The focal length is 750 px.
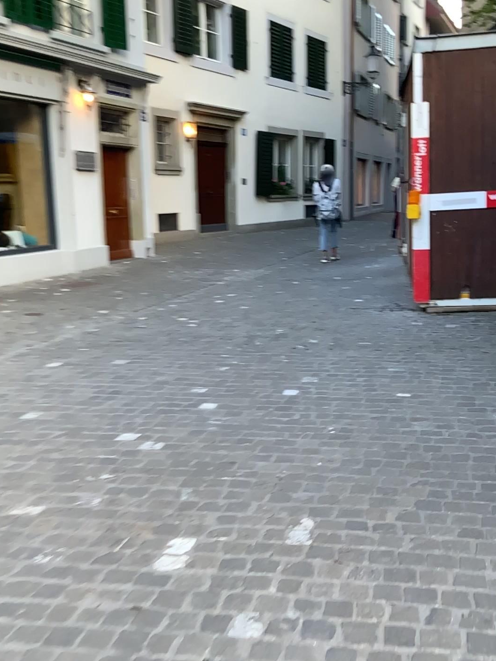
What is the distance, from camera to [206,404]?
170 inches

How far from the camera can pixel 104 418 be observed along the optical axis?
4.14m

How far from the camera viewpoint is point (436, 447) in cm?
339

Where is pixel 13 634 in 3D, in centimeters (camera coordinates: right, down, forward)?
(-63, 82, 209)

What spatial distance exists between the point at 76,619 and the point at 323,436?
176cm

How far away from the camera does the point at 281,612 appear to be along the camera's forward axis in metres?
2.11

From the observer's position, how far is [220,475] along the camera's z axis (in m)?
3.21

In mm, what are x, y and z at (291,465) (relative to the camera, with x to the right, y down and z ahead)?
(192, 588, 3290)

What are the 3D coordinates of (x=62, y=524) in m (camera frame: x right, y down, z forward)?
(-0.67, 0.71, 2.79)

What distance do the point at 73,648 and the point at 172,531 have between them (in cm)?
70

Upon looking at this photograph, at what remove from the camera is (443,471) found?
10.1 feet

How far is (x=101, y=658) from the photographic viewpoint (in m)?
1.95

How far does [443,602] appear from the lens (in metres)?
2.12

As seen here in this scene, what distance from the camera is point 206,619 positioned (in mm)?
2100
